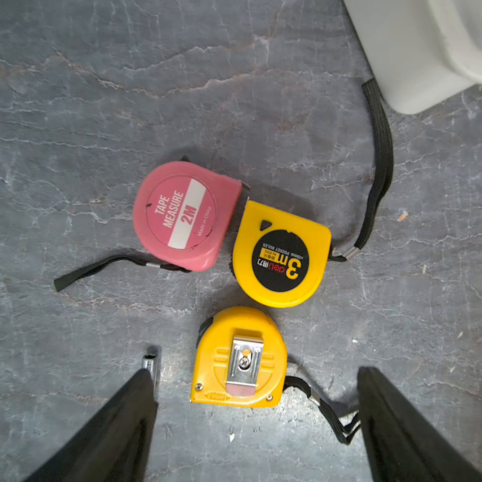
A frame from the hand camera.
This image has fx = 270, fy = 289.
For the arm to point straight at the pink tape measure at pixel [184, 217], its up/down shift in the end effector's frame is 0.9 inches up.
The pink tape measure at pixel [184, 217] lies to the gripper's left.
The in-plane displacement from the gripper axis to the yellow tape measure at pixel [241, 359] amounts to 0.3 inches left and 2.0 inches down.
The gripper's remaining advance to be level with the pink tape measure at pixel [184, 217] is 3.4 inches.
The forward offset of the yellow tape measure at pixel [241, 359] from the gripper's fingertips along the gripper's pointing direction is 2.0 inches.
